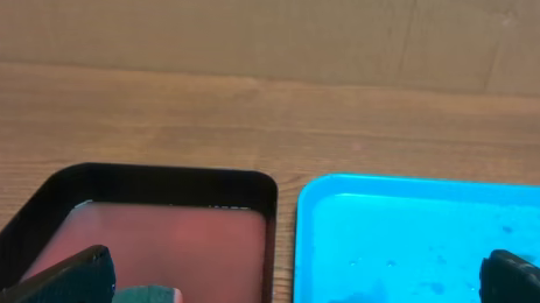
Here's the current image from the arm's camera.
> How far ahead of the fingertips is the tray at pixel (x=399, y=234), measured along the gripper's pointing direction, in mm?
190 mm.
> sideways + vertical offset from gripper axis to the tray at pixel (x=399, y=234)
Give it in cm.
Right: 8.9 cm and down: 15.5 cm.
